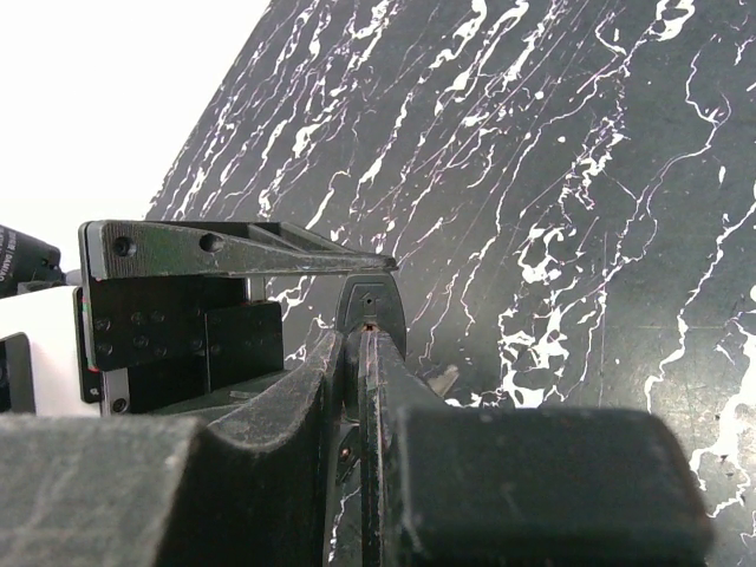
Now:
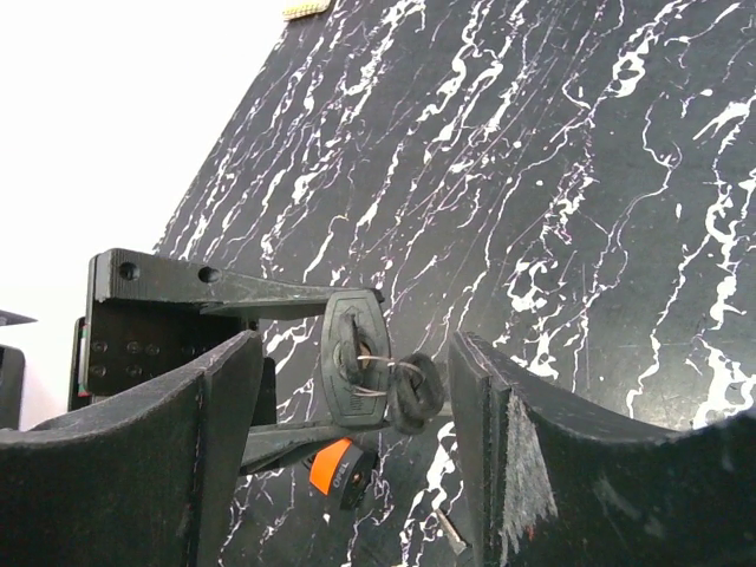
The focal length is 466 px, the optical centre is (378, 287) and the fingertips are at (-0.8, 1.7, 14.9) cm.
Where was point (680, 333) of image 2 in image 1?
[713, 315]
